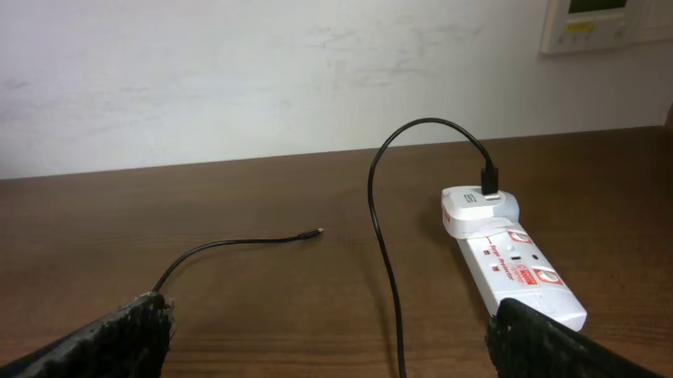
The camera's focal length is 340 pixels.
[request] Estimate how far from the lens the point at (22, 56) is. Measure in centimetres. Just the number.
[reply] 55
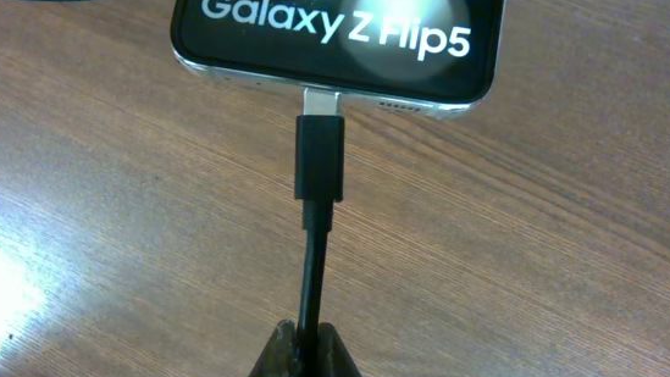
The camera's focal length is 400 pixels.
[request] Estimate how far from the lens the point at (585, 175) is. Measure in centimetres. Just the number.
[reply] 33
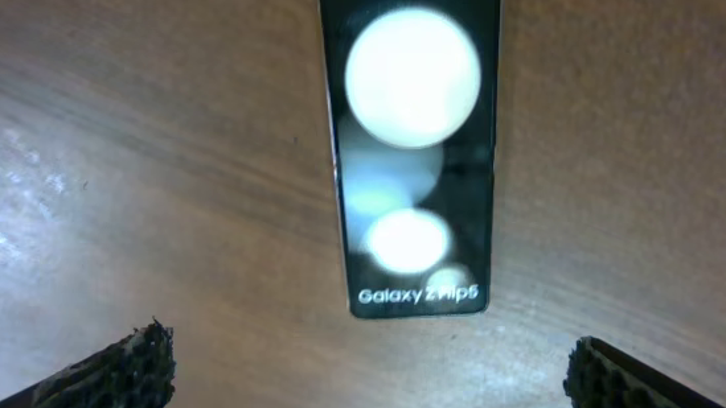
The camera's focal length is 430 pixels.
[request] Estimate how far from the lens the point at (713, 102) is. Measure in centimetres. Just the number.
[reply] 18
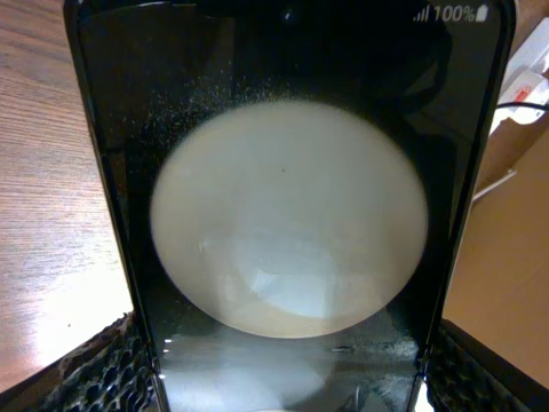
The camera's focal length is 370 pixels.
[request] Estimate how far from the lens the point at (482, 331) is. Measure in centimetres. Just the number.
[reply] 78
